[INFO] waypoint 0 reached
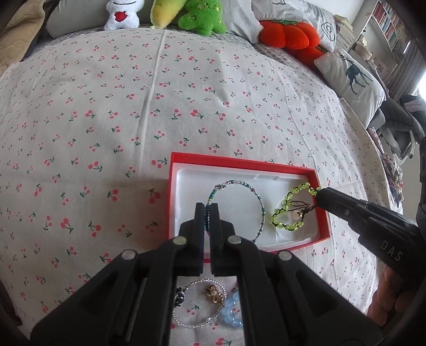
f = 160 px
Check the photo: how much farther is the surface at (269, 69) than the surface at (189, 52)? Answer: Roughly 6.8cm
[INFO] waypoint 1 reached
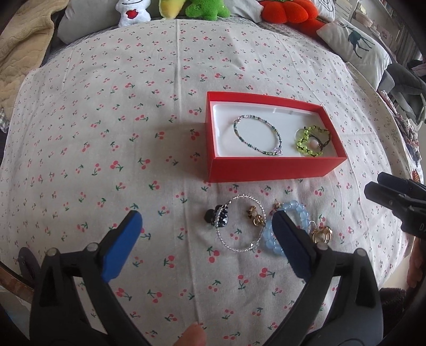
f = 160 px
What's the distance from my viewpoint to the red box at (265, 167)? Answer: Roughly 16.2cm
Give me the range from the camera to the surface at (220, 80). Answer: Roughly 25.3cm
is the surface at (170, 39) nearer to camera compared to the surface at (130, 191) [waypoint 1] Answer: No
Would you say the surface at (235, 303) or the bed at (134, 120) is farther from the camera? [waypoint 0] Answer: The bed at (134, 120)
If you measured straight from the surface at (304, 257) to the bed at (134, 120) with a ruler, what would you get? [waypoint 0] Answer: Roughly 30.5cm
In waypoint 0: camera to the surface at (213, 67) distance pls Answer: Roughly 28.0cm
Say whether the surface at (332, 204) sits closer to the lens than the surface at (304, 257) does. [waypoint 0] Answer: Yes
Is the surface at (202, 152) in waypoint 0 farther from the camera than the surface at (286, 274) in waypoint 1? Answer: Yes
